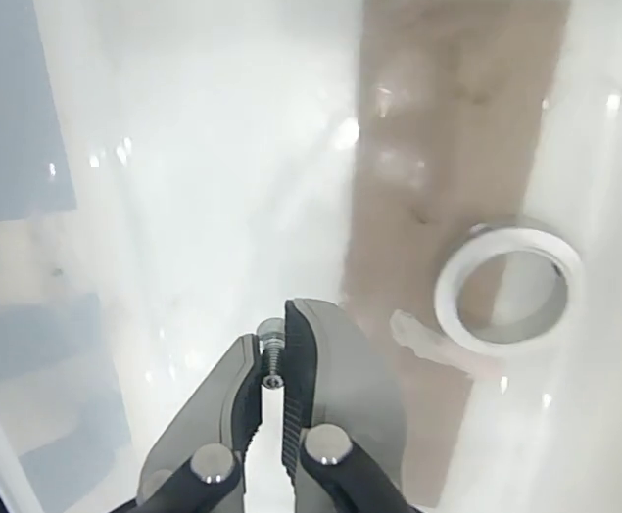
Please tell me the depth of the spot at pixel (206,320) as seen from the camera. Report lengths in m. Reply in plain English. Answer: I'd say 0.206 metres.
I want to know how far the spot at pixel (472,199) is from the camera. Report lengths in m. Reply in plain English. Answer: I'd say 0.174 metres.
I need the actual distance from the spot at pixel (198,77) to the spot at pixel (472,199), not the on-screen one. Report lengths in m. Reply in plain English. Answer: They're about 0.104 metres apart.
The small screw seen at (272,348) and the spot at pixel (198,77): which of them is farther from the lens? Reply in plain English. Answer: It's the spot at pixel (198,77).
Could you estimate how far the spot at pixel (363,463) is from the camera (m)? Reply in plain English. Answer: Roughly 0.083 metres.
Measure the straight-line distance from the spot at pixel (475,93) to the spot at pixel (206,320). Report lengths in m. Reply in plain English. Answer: They're about 0.131 metres apart.
